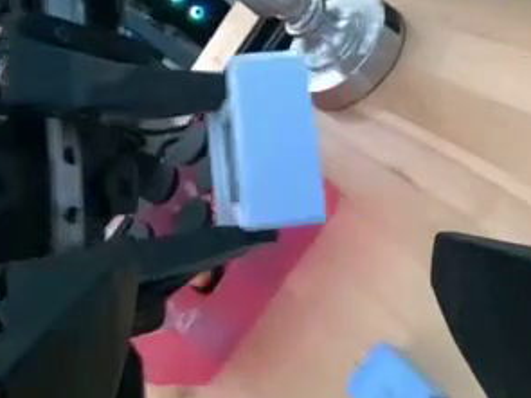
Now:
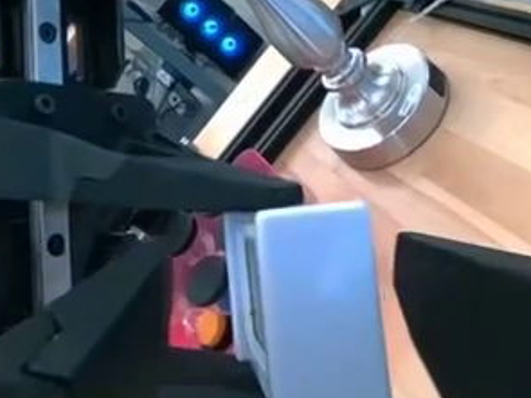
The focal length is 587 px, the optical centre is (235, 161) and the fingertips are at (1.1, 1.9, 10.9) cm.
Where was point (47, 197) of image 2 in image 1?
[66, 109]
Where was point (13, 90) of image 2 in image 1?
[38, 22]
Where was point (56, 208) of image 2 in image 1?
[68, 128]
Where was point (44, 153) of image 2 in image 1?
[65, 69]
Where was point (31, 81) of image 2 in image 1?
[51, 17]
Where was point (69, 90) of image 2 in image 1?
[79, 28]
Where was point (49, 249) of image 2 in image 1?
[64, 157]
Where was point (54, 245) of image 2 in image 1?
[68, 155]
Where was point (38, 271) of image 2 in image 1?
[54, 175]
